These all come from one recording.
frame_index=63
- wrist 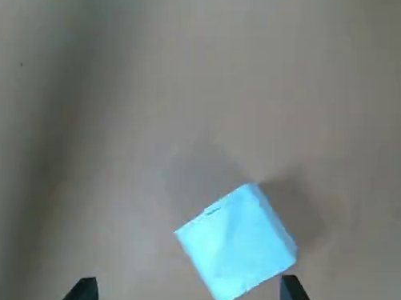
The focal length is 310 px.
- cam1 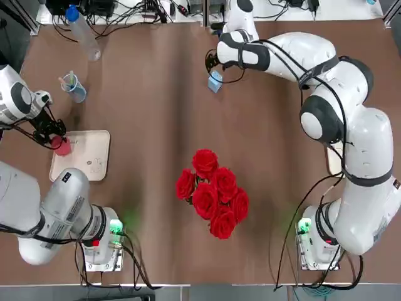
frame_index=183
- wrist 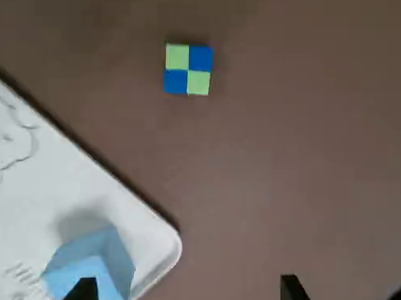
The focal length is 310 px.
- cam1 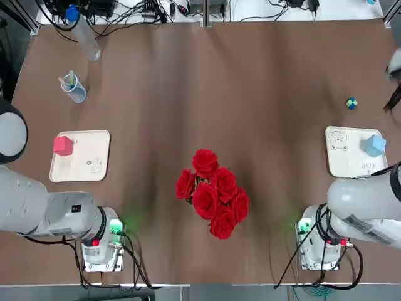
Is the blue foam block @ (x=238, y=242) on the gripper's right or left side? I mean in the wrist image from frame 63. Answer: Right.
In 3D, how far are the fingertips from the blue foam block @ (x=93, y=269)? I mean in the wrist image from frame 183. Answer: 15.9 centimetres.
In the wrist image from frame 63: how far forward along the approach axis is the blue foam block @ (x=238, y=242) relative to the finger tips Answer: 5.0 centimetres.
